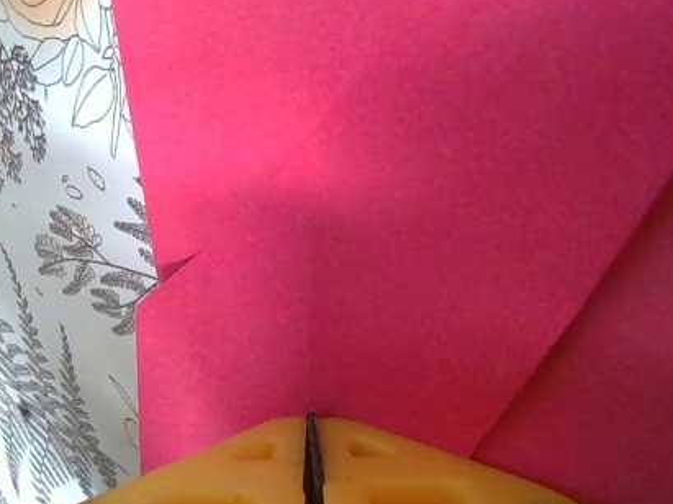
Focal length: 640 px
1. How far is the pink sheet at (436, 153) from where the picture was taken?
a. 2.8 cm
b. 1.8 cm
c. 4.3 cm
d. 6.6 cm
d
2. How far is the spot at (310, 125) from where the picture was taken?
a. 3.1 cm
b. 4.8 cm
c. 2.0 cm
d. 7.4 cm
d
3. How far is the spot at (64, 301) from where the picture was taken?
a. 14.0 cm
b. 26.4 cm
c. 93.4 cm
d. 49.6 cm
a
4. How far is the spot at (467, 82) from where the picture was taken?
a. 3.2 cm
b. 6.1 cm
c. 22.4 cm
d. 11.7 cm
b
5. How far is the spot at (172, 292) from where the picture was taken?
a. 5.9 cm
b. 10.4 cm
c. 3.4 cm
b
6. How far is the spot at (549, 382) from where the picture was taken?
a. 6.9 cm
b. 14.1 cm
a
